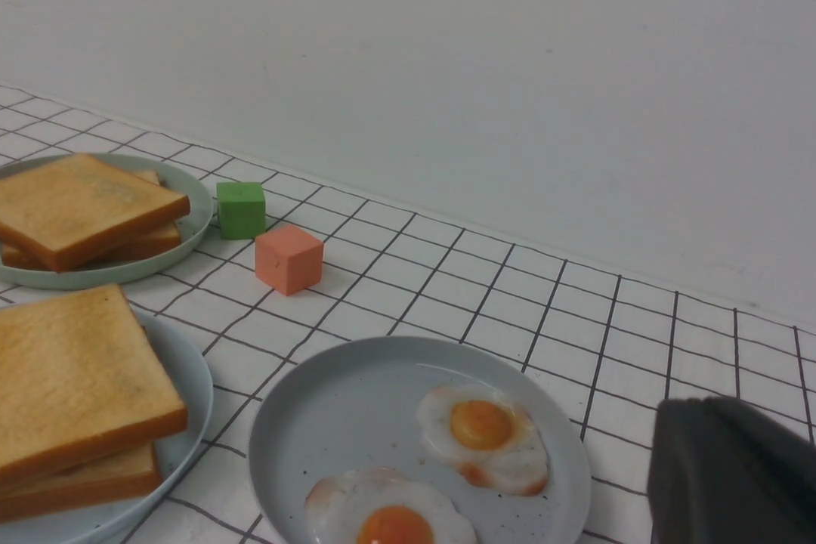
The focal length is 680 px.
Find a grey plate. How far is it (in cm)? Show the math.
Pixel: (334, 425)
Opposite edges: (250, 440), (579, 440)
Size in the image = 579 - 250 = 329 px
Real size ≈ 18.8 cm
Depth = focal length · real size / size in the image = 680 · 18.8 / 329 = 38.9 cm
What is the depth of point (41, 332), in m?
0.377
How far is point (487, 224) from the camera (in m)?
0.631
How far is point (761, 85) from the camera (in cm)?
49.4
